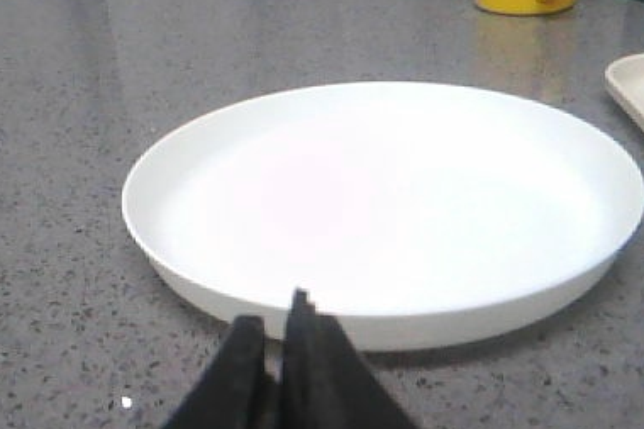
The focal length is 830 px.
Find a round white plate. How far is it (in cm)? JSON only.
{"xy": [382, 207], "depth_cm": 31.7}
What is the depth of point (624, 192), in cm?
28.6
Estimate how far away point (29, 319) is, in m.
0.265
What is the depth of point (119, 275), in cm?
28.6
